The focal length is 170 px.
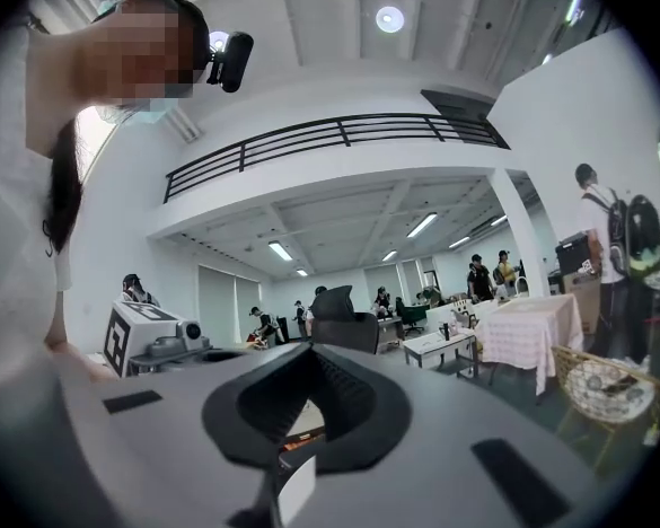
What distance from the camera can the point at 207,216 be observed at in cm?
175.6

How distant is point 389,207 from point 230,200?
2.383 m

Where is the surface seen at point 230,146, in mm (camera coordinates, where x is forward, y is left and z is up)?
(2065, 1505, 1829)

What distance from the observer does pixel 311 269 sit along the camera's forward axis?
15.065 ft

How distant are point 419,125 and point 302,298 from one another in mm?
4556

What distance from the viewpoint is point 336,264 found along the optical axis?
179.72 inches

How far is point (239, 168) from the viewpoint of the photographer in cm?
198.7

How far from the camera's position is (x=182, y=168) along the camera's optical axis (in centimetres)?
206.6

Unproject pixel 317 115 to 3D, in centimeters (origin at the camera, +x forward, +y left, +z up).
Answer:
(219.0, 16.2, 235.3)

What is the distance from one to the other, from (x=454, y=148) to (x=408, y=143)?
2.187 feet

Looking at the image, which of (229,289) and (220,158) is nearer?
(220,158)

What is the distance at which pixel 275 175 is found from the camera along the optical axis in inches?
67.84

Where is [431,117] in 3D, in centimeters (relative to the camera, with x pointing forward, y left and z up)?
(209.2, -172.5, 240.2)

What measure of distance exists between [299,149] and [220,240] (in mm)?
2263

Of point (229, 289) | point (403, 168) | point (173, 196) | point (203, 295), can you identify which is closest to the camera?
point (403, 168)

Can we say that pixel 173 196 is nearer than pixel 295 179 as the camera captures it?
No

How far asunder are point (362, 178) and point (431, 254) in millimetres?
4034

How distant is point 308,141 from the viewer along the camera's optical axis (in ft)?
6.759

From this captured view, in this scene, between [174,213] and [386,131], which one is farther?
[386,131]

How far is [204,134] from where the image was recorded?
7.585 feet

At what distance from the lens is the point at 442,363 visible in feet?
4.732

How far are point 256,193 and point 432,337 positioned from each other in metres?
2.419

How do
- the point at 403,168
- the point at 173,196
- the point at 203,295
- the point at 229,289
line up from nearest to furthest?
the point at 403,168 < the point at 173,196 < the point at 203,295 < the point at 229,289
